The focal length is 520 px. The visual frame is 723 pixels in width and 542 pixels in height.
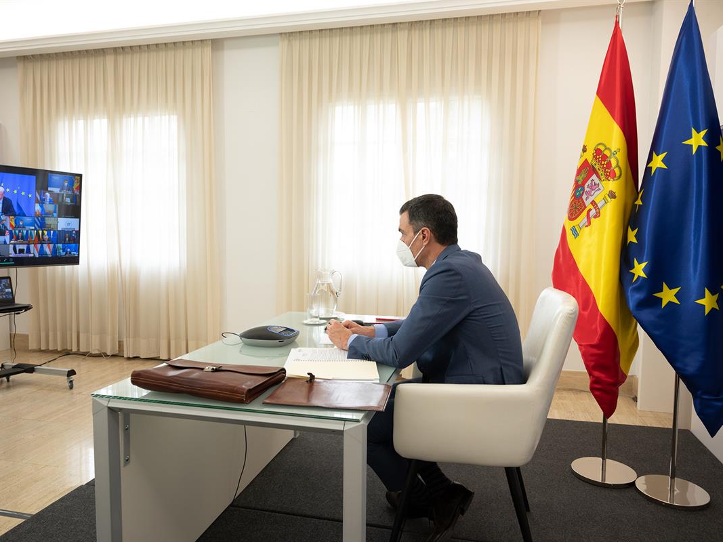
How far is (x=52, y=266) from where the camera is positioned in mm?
4597

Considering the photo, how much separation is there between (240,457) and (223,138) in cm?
300

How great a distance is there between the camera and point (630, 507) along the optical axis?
2.31 meters

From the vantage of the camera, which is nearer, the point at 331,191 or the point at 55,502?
the point at 55,502

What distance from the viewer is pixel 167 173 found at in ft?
14.9

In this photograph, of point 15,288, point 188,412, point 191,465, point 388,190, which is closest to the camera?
point 188,412

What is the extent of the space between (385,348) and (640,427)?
2.30 meters

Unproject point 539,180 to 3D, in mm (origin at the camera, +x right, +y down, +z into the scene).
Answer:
(1327, -677, 3942)

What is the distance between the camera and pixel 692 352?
2.20 metres

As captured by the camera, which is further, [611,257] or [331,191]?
[331,191]

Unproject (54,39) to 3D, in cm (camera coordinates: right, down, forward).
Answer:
(-258, -195, 436)

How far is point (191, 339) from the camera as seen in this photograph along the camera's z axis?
4.57m

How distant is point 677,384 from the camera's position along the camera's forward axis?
2.42m

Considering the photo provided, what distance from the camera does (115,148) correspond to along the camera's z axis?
4.58 metres

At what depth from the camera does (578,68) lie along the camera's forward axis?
12.6 feet

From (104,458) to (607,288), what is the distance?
2167mm

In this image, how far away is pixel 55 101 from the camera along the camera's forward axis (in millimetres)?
4718

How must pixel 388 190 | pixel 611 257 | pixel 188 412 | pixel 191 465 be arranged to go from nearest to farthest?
pixel 188 412
pixel 191 465
pixel 611 257
pixel 388 190

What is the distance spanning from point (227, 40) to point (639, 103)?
3.28m

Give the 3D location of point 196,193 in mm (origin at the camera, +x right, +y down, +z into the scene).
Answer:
(-1418, -665, 4462)

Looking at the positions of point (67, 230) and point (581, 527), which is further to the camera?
point (67, 230)

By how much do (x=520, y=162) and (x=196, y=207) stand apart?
2.66 meters

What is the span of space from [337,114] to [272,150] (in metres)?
0.64
